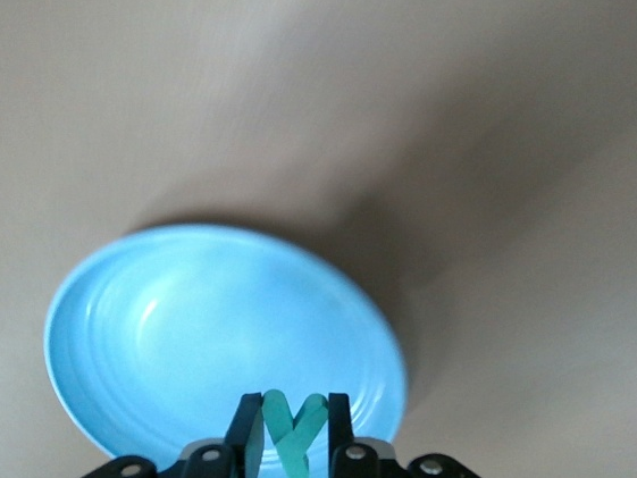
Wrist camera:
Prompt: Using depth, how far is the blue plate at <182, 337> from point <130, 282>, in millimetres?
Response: 44

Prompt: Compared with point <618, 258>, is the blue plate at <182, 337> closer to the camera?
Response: No

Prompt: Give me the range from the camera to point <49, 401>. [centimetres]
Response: 29.1

